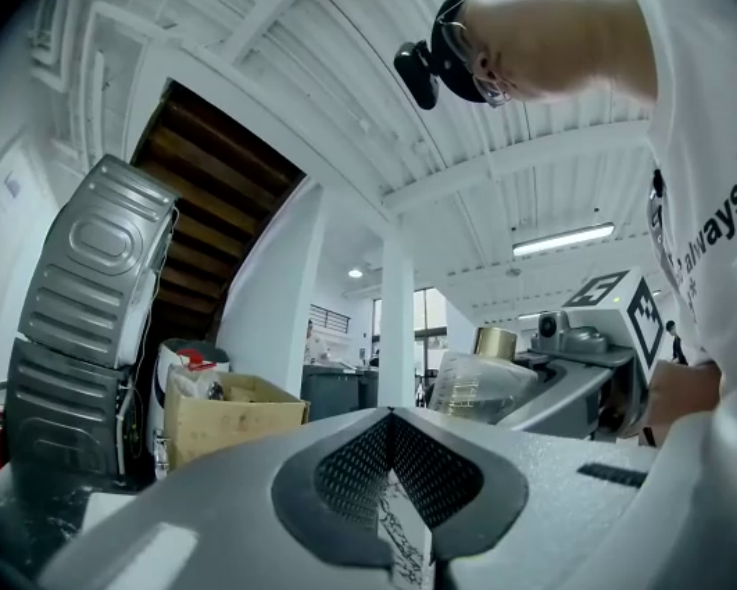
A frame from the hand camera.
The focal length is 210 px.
closer: the spot at pixel x=507, y=201 or the spot at pixel x=228, y=307 - The spot at pixel x=507, y=201.
the spot at pixel x=247, y=238 vs the spot at pixel x=393, y=381 farther - The spot at pixel x=247, y=238.
closer to camera (the spot at pixel x=482, y=251 vs the spot at pixel x=560, y=286) - The spot at pixel x=482, y=251.
the spot at pixel x=286, y=263 distance from viewpoint - 1.6 m.
